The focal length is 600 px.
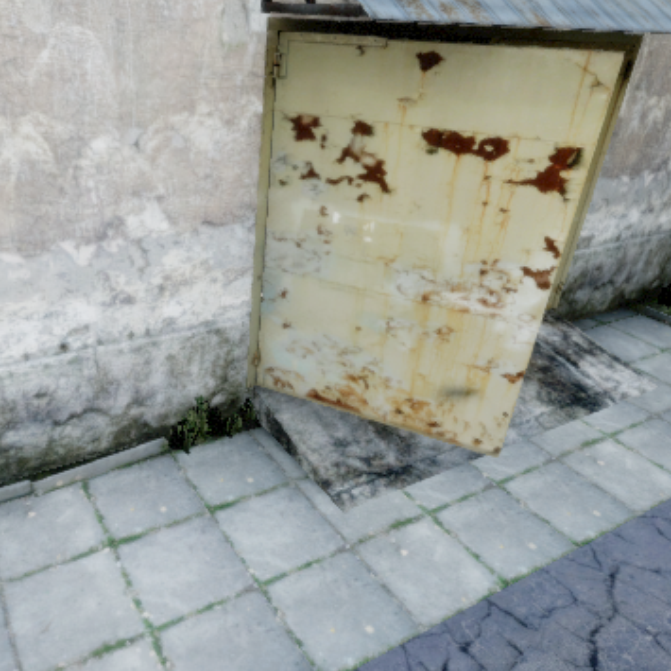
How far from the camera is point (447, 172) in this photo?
18.6ft

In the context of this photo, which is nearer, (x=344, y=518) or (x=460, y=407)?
(x=344, y=518)

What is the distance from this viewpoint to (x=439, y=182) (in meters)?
5.71

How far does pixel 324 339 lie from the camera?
6752 millimetres

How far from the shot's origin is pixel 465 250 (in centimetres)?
589

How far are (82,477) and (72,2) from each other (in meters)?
4.41

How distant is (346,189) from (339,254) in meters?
0.66

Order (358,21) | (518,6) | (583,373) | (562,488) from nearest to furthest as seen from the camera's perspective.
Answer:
1. (518,6)
2. (358,21)
3. (562,488)
4. (583,373)

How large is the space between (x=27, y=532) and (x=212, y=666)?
222 cm

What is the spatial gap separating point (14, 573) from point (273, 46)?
17.4 feet

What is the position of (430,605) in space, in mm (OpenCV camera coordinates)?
(761, 2326, 5390)

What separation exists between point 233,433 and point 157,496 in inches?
52.6

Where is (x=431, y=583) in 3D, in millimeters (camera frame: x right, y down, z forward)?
(809, 2217, 5612)

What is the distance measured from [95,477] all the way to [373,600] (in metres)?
3.05

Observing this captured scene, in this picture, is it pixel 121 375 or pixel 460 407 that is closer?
pixel 121 375

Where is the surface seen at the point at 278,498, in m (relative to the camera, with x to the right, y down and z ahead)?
(-0.63, 1.69, 6.25)

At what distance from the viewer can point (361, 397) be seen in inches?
272

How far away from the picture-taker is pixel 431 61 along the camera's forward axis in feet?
17.4

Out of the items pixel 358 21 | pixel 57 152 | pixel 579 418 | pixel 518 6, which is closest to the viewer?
pixel 57 152

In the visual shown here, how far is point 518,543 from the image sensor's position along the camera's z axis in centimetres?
623

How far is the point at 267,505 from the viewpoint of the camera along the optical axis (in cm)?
613

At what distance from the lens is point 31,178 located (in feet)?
15.6

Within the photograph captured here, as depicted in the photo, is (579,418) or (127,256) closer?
(127,256)
